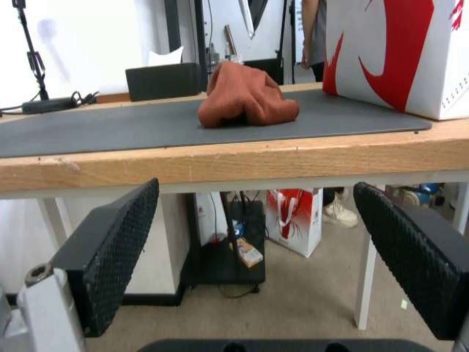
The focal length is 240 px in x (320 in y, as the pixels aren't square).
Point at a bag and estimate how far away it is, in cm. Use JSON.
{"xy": [293, 211], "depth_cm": 135.9}
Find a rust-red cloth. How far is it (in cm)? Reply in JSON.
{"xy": [240, 89], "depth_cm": 30.4}
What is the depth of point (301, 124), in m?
0.290
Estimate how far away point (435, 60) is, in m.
0.253
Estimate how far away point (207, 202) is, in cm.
135.7
